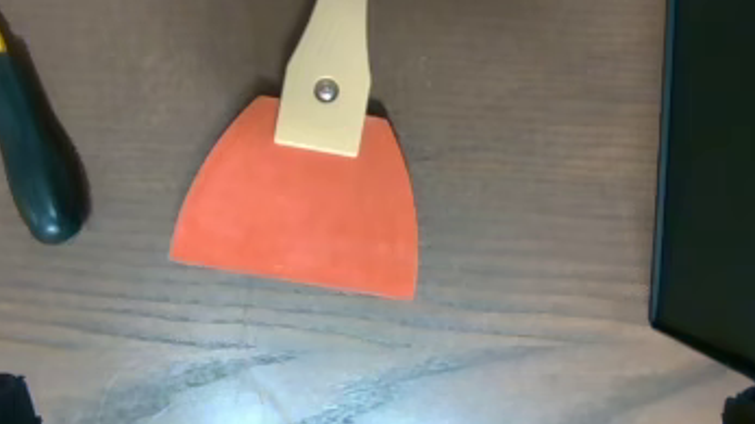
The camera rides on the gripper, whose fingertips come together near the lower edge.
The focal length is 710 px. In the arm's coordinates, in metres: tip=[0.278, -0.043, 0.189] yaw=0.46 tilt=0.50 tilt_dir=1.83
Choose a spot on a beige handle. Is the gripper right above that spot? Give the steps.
Beige handle: pixel (327, 68)
Where the gripper would land: (331, 270)
Error right in the image ≈ -0.003 m
Error up in the image ≈ 0.080 m
Image right, in the arm's axes = (cos(yaw), sin(yaw)) = (cos(0.46), sin(0.46)) = (0.896, 0.444)
Image up, in the arm's axes = (-sin(yaw), cos(yaw)) = (-0.444, 0.896)
Move = error right · image right + error up · image up = -0.003 · (0.896, 0.444) + 0.080 · (-0.444, 0.896) = (-0.038, 0.070) m
Goal = tip + move = (0.278, -0.043) + (-0.038, 0.070) = (0.240, 0.027) m
Distance to move = √((-0.038)² + 0.070²) = 0.080 m
Lined up (within 0.02 m)? 0.080 ≥ 0.02, so no
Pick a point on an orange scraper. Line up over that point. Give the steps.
Orange scraper: pixel (299, 212)
Where the gripper would land: (331, 270)
Error right in the image ≈ -0.013 m
Error up in the image ≈ 0.023 m
Image right, in the arm's axes = (cos(yaw), sin(yaw)) = (cos(0.46), sin(0.46)) = (0.896, 0.444)
Image up, in the arm's axes = (-sin(yaw), cos(yaw)) = (-0.444, 0.896)
Move = error right · image right + error up · image up = -0.013 · (0.896, 0.444) + 0.023 · (-0.444, 0.896) = (-0.022, 0.015) m
Goal = tip + move = (0.278, -0.043) + (-0.022, 0.015) = (0.256, -0.028) m
Distance to move = √((-0.022)² + 0.015²) = 0.027 m
Lined up to begin with (within 0.02 m)? 0.027 ≥ 0.02, so no
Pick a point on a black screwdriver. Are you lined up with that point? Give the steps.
Black screwdriver: pixel (38, 157)
Where the gripper would land: (331, 270)
Error right in the image ≈ -0.112 m
Error up in the image ≈ 0.043 m
Image right, in the arm's axes = (cos(yaw), sin(yaw)) = (cos(0.46), sin(0.46)) = (0.896, 0.444)
Image up, in the arm's axes = (-sin(yaw), cos(yaw)) = (-0.444, 0.896)
Move = error right · image right + error up · image up = -0.112 · (0.896, 0.444) + 0.043 · (-0.444, 0.896) = (-0.119, -0.011) m
Goal = tip + move = (0.278, -0.043) + (-0.119, -0.011) = (0.159, -0.054) m
Distance to move = √((-0.119)² + (-0.011)²) = 0.120 m
Lined up (within 0.02 m)? 0.120 ≥ 0.02, so no
